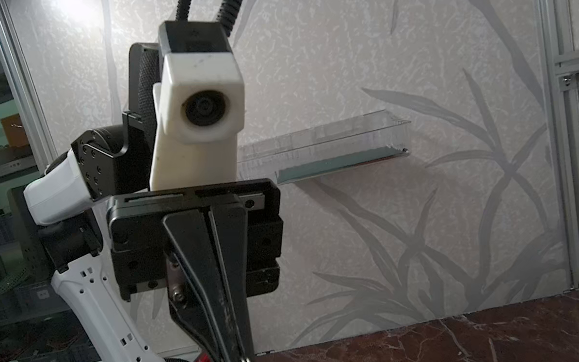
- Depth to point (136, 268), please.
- Its depth is about 7.1 in.
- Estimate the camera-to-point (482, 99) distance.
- It's 28.0 in away.
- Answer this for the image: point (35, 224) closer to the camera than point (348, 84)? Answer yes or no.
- yes
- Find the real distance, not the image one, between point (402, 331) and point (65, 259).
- I get 24.0 in.
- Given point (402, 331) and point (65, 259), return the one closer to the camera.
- Point (65, 259) sits closer.
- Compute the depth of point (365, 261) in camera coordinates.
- Point (365, 261) sits about 29.4 in away.
